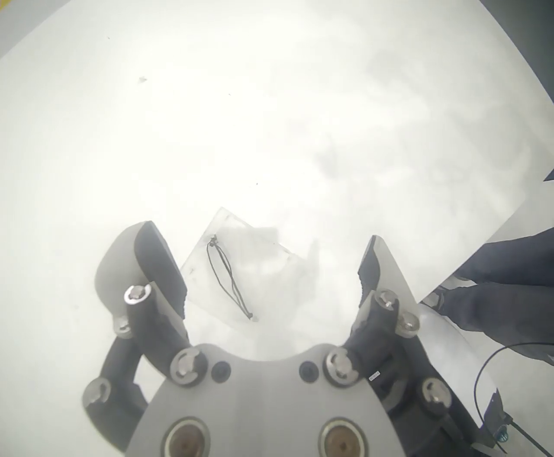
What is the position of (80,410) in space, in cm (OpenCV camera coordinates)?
(-23.5, 22.6, 22.8)

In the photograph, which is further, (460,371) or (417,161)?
(460,371)

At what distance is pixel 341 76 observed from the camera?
24.4cm

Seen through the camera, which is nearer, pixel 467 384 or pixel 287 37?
pixel 287 37

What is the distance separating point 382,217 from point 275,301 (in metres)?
0.160

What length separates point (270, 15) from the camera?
9.57 inches

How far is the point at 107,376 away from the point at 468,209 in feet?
1.190

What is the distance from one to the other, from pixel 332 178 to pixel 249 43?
193 mm

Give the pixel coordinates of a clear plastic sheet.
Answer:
[268, 260]

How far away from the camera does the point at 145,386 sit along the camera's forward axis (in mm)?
231

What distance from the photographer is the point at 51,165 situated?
0.232 meters

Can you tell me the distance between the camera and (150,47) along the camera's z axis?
0.237 meters

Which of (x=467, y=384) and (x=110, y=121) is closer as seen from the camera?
(x=110, y=121)

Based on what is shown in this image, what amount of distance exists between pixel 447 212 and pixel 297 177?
0.626 ft

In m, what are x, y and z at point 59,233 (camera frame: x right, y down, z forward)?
(-0.249, 0.007, 0.231)

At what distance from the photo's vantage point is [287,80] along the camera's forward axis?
242 millimetres

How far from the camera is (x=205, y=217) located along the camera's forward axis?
0.776 ft

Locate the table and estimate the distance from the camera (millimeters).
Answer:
(303,108), 242 millimeters

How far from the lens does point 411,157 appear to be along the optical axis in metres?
0.245
